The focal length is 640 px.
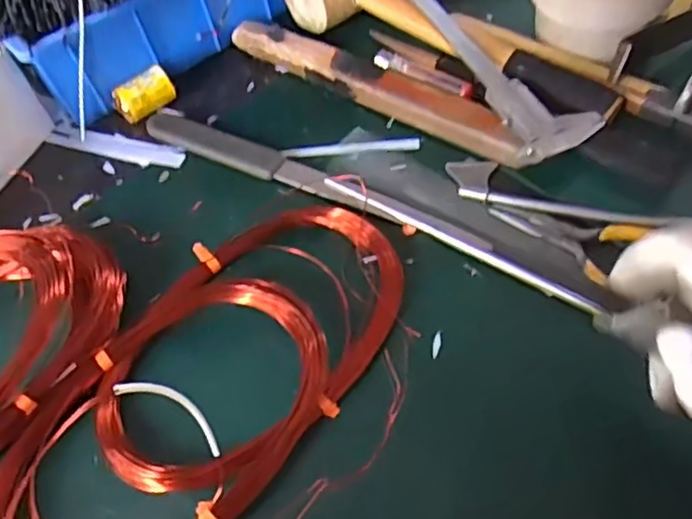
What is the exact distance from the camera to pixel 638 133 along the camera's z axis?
44.4cm

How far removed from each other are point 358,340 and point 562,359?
0.12 meters

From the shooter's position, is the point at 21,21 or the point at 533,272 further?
the point at 21,21

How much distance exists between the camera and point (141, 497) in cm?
36.2

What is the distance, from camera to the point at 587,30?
0.47 meters

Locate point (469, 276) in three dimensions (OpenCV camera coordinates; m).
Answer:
(0.078, 0.011, 0.406)

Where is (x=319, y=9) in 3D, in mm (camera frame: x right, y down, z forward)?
(-22, -208, 535)

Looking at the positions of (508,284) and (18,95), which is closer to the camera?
(508,284)

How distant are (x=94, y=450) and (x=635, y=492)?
0.30 metres

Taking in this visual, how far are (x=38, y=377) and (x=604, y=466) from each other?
0.32 metres

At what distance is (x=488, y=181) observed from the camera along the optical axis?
44.3 cm

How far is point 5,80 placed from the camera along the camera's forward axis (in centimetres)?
48.9

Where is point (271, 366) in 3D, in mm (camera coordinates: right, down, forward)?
(-47, 68, 413)

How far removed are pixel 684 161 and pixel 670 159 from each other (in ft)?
0.03

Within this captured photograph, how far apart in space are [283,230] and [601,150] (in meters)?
0.22

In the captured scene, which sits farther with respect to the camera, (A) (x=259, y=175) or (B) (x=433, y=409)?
(A) (x=259, y=175)

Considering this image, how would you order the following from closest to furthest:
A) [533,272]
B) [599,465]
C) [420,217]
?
[599,465] < [533,272] < [420,217]

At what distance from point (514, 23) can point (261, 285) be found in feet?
1.09

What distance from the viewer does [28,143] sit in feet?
1.72

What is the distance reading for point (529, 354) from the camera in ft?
1.20

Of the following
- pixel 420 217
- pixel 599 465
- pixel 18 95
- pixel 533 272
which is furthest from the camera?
pixel 18 95

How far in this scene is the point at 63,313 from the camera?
1.315 ft

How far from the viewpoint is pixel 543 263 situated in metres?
0.40
